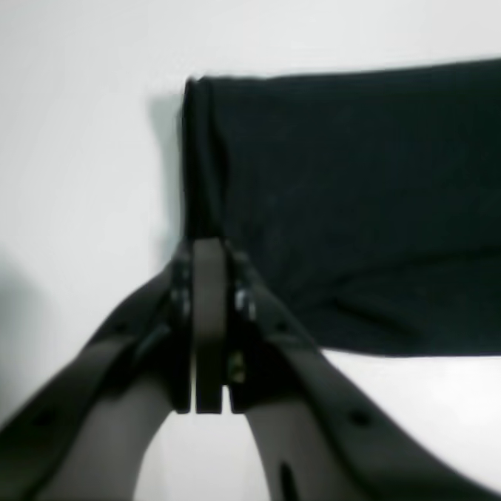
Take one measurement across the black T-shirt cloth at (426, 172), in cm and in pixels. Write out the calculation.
True size ≈ 17.4 cm
Opposite edges: (424, 67), (432, 354)
Size in pixels = √((432 − 424)² + (354 − 67)²) = 287 px
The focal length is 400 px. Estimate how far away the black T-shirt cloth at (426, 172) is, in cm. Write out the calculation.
Distance = focal length × true size ÷ size in pixels = 400 × 17.4 ÷ 287 = 24.3 cm
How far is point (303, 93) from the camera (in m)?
0.25
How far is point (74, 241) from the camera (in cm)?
23.9
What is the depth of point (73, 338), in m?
0.23
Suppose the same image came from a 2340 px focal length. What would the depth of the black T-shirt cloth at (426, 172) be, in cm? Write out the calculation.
Distance = focal length × true size ÷ size in pixels = 2340 × 17.4 ÷ 287 = 141.9 cm
